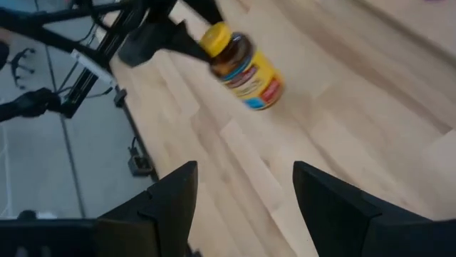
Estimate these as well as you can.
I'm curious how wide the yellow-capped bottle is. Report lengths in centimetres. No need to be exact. 6 cm
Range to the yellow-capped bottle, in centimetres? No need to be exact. 30 cm
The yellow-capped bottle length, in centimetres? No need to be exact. 14 cm
